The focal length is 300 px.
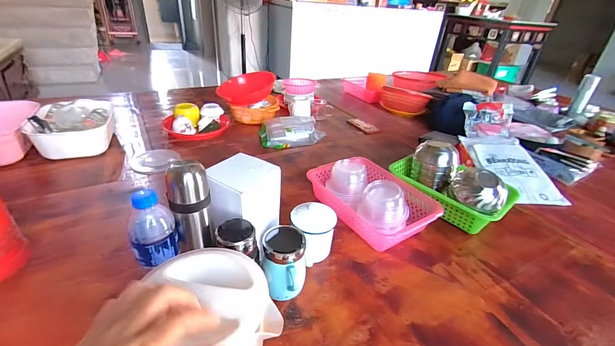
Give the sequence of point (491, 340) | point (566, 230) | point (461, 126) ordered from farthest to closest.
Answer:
1. point (461, 126)
2. point (566, 230)
3. point (491, 340)

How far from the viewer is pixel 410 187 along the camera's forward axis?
0.771 m

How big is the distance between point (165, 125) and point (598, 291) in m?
1.351

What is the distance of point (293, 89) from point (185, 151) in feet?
2.102

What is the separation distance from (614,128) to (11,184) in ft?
7.688

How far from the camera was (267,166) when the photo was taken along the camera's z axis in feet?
1.847

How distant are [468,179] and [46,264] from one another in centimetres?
92.0

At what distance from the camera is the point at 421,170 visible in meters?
0.842

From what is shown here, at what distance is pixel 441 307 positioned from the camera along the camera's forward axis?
1.857 ft

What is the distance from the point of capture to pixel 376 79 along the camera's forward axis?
1522 mm

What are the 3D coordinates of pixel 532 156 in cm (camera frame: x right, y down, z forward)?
(78.1, -5.8, 104.1)

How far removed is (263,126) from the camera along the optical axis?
118.9 cm

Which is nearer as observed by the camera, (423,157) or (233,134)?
(423,157)

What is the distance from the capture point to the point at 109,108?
43.93 inches

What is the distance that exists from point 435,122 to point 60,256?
1.310 metres

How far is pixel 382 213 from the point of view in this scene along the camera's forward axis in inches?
26.87

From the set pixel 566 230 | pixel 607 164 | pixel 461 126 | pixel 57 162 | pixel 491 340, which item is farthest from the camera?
pixel 607 164

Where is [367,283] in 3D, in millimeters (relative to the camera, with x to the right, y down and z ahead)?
(121, 221, 600)

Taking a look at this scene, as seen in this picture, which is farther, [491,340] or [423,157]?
[423,157]

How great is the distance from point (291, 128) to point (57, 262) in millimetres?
739

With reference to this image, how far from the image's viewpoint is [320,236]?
1.997 ft

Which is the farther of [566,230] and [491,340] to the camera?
[566,230]

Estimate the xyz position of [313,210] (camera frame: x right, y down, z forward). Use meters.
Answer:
(0.011, 0.077, 0.608)
